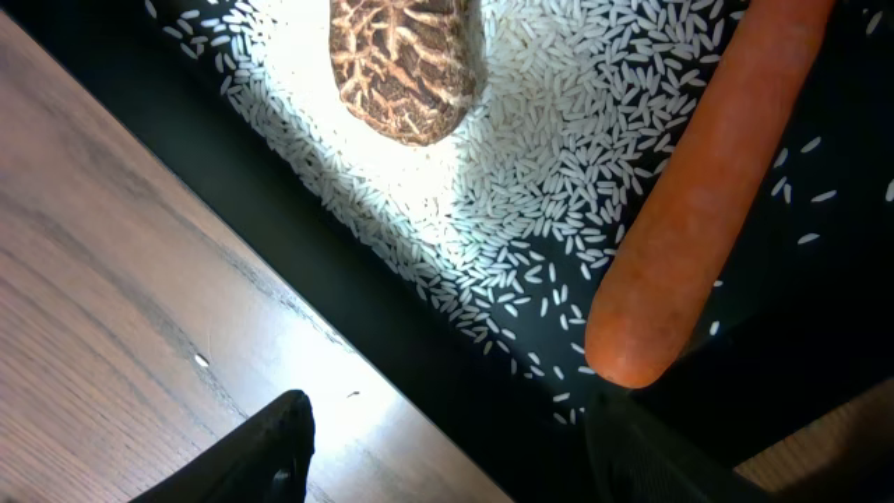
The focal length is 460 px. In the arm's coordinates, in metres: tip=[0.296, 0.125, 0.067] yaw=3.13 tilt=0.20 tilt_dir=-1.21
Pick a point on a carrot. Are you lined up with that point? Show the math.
Carrot: at (653, 292)
Spot straight below the gripper: (463, 290)
Offset right in the image: about 0.058 m
Offset up in the image: about 0.012 m
Image right, in the arm's axes = (cos(yaw), sin(yaw)) = (cos(3.13), sin(3.13)) = (-1.000, 0.012)
Image up, in the arm's axes = (-sin(yaw), cos(yaw)) = (-0.012, -1.000)
Move = offset right * image right + offset up * image up = 0.058 * (-1.000, 0.012) + 0.012 * (-0.012, -1.000) = (-0.058, -0.011) m
Goal = tip + move = (0.296, 0.125) + (-0.058, -0.011) = (0.238, 0.114) m
Distance to move = sqrt((-0.058)^2 + (-0.011)^2) = 0.059 m
Lined up (within 0.02 m)? 0.059 >= 0.02, so no
